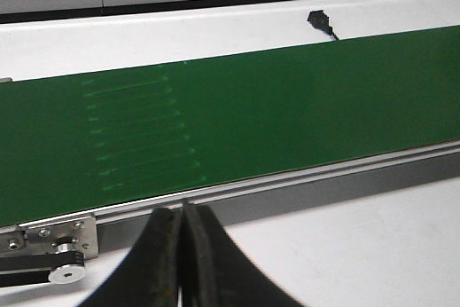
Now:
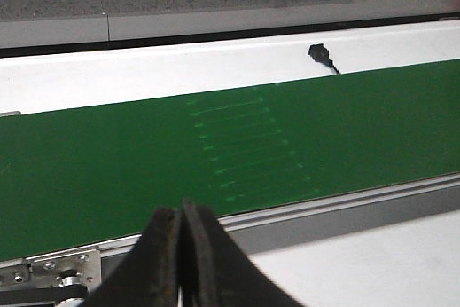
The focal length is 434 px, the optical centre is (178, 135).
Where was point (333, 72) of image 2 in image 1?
[332, 39]
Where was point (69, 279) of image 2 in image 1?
[65, 246]
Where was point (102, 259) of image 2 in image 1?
[97, 226]
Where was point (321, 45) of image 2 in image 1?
[321, 11]
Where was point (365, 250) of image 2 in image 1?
[362, 217]
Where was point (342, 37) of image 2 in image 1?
[343, 3]
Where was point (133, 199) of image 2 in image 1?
[128, 166]
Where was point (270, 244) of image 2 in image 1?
[267, 211]
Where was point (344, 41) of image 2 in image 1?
[344, 7]
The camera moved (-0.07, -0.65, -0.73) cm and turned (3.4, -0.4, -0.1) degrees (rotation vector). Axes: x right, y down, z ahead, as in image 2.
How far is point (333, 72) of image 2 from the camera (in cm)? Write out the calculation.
In image 1: (332, 39)
Lens distortion: small
Without the rotation = (332, 39) rotated by (-3.4, 0.4, 0.1) degrees = (334, 66)
Shift in y = 66 - 72 = -6 px, too small to triangulate
Depth ≈ 59.4 cm
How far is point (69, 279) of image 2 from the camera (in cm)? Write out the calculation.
In image 1: (65, 246)
Lens distortion: small
Without the rotation = (65, 246) rotated by (-3.4, 0.4, 0.1) degrees = (66, 273)
Shift in y = 273 - 279 = -6 px, too small to triangulate
Depth ≈ 32.8 cm
